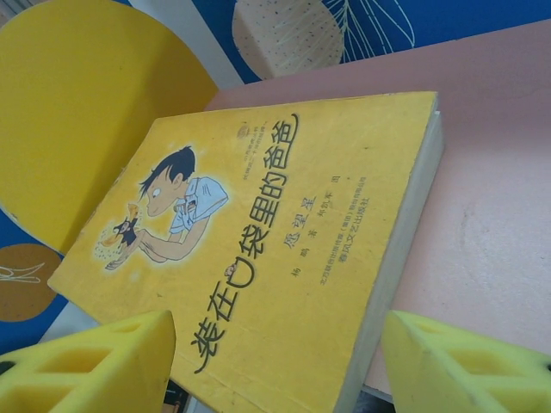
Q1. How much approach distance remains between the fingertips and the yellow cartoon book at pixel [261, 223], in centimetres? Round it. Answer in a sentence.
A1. Depth-wise, along the approach, the yellow cartoon book at pixel [261, 223] lies in front of the fingers by 6 centimetres.

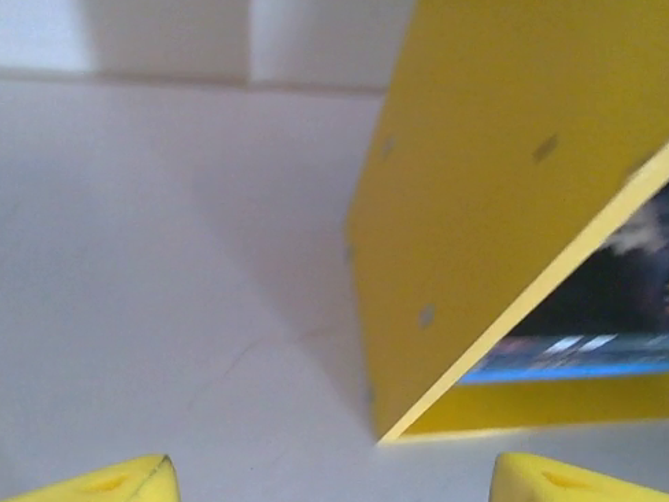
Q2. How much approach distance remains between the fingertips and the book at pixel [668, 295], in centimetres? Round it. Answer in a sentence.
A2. Depth-wise, along the approach, the book at pixel [668, 295] lies in front of the fingers by 18 centimetres.

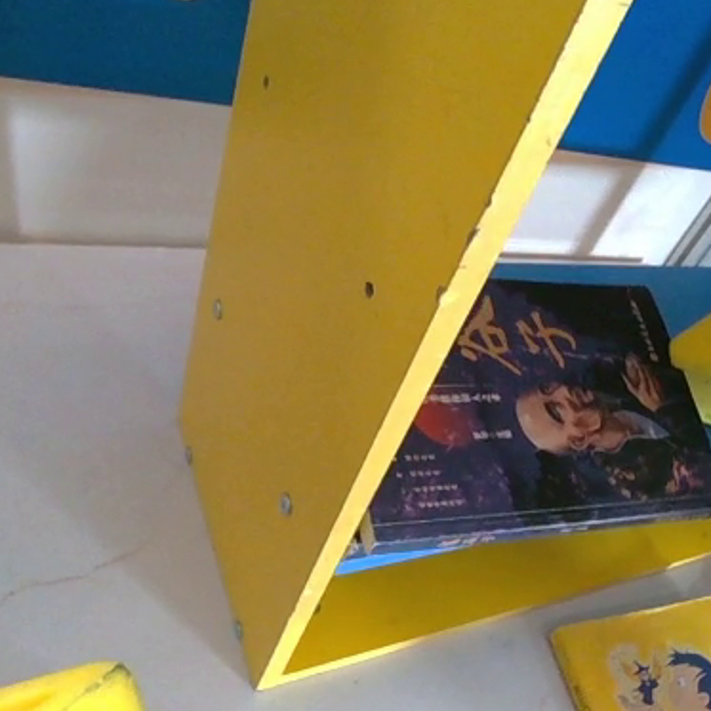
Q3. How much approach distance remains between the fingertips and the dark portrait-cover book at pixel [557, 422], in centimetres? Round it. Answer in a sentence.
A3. Depth-wise, along the approach, the dark portrait-cover book at pixel [557, 422] lies in front of the fingers by 28 centimetres.

